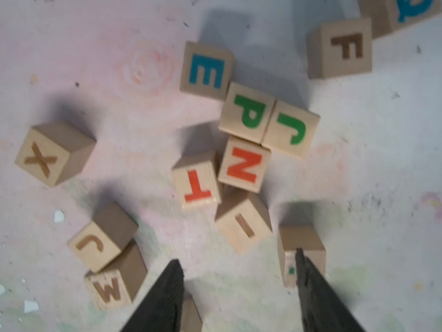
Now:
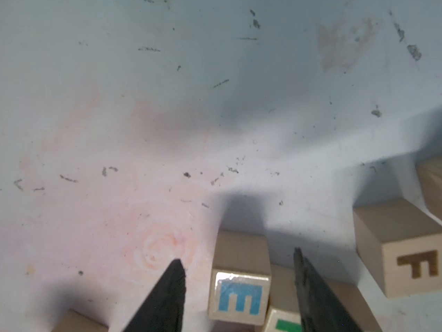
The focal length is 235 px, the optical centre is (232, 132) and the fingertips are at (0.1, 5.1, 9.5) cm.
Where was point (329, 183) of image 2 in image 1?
[288, 10]
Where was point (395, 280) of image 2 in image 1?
[330, 60]
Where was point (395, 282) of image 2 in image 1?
[330, 61]
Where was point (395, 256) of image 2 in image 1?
[329, 37]
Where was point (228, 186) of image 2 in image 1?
[206, 7]
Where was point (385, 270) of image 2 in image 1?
[322, 49]
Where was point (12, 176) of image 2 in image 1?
out of view
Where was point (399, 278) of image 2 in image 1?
[332, 57]
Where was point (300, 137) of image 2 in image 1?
out of view
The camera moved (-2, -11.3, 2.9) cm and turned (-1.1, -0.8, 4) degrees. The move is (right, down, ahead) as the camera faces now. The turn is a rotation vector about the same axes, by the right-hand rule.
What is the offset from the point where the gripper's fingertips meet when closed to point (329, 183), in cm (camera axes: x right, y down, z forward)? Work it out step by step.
Same point in image 1: (288, 10)
Lens distortion: small, but non-square pixels can throw off triangulation
Depth ≈ 13.5 cm
Right of the camera ≈ 5.6 cm
Down from the camera ≈ 2.7 cm
Offset = (right, down, depth) - fingertips = (5.6, 2.7, 13.5) - (0.1, 5.1, 9.5) = (5.5, -2.4, 4.0) cm
Would the fingertips close on that exact spot? no
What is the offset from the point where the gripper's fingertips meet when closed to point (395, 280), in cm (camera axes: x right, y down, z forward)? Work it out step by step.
Same point in image 1: (330, 60)
Lens distortion: small
Corrected for the turn = (330, 60) rotated by (1.1, 0.8, -4) degrees = (329, 48)
Parallax in y = 48 - 280 = -232 px
Pixels from centre = 48 - 132 = -84 px
Depth = (focal length × move down - pixels from centre × move ahead) / parallax = (235 × (-11.3) - (-84) × 2.9) / (-232) = (-2655.5 - (-243.6)) / (-232) = -2411.9 / (-232) = 10.4 cm
Right of the camera ≈ 7.2 cm
Down from the camera ≈ 6.1 cm
Offset = (right, down, depth) - fingertips = (7.2, 6.1, 10.4) - (0.1, 5.1, 9.5) = (7.1, 1.0, 0.9) cm
Would the fingertips close on that exact spot? no
